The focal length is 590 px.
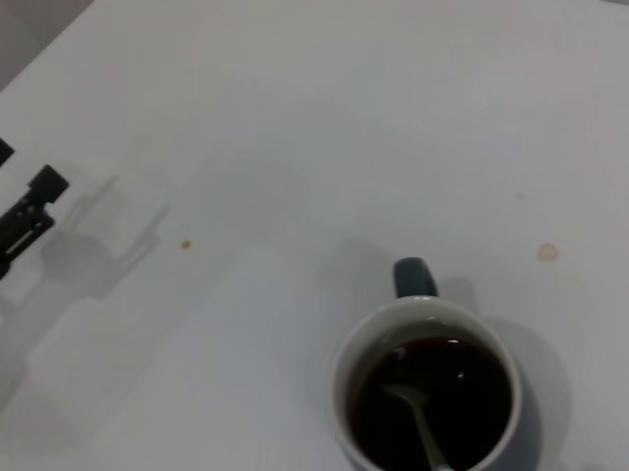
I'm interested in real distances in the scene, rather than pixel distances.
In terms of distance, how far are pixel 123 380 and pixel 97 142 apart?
22.9cm

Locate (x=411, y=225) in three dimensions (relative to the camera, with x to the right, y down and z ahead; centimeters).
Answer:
(5.7, -0.8, 37.7)

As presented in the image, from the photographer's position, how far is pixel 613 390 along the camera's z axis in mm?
294

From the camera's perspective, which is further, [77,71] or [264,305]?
[77,71]

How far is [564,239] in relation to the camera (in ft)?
1.121

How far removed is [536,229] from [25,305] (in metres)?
0.361

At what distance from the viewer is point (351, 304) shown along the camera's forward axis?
1.186 ft

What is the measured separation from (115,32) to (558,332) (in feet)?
1.659

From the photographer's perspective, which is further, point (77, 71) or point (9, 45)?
point (9, 45)

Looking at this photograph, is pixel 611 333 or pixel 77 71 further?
pixel 77 71

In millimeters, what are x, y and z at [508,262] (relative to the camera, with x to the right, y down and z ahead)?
(108, 15, 344)

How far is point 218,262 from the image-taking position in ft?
1.343

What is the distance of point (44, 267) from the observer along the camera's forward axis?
45.9 centimetres

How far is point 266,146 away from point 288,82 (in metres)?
0.065

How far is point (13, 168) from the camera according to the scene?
536mm

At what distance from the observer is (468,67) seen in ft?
1.416

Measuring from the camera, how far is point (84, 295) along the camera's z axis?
431 mm
